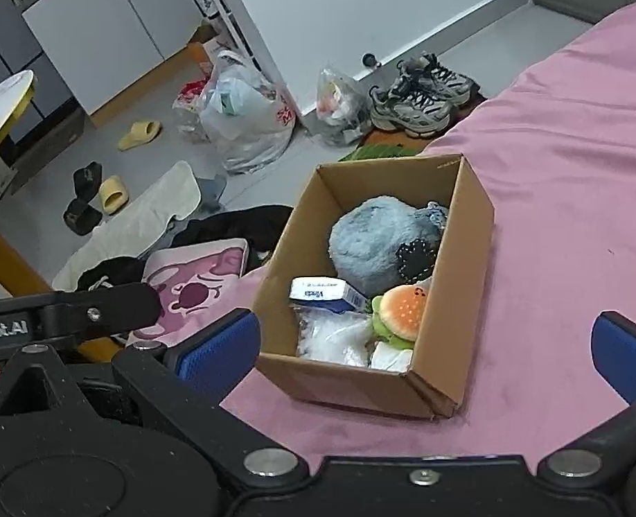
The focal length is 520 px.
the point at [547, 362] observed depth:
357 millimeters
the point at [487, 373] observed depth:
378 millimeters
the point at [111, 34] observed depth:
2124 millimeters
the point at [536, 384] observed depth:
352 millimeters
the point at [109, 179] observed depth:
1759 millimeters
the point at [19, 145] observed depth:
2659 millimeters
